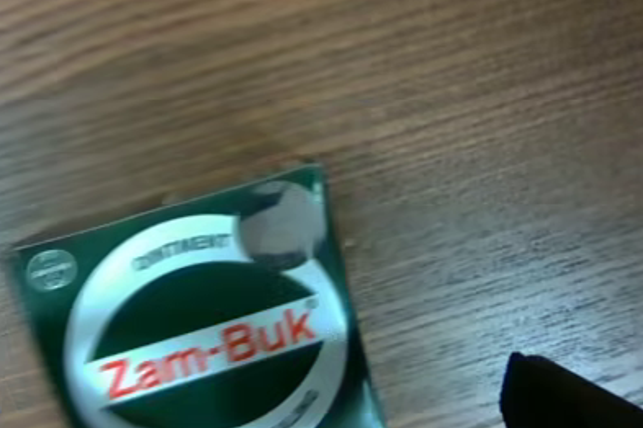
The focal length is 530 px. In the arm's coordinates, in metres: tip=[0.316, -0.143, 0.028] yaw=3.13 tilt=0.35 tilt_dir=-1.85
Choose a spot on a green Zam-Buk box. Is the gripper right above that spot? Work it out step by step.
Green Zam-Buk box: pixel (193, 325)
Spot straight below the gripper: (254, 345)
Error right in the picture ≈ -0.012 m
Error up in the picture ≈ 0.004 m
Picture right, in the arm's axes = (cos(yaw), sin(yaw)) = (cos(3.13), sin(3.13)) = (-1.000, 0.012)
Picture up, in the arm's axes = (-sin(yaw), cos(yaw)) = (-0.012, -1.000)
Move = error right × picture right + error up × picture up = -0.012 × (-1.000, 0.012) + 0.004 × (-0.012, -1.000) = (0.012, -0.004) m
Goal = tip + move = (0.316, -0.143) + (0.012, -0.004) = (0.328, -0.147) m
Distance to move = √(0.012² + (-0.004)²) = 0.013 m
Lined up (within 0.02 m)? 0.013 < 0.02, so yes
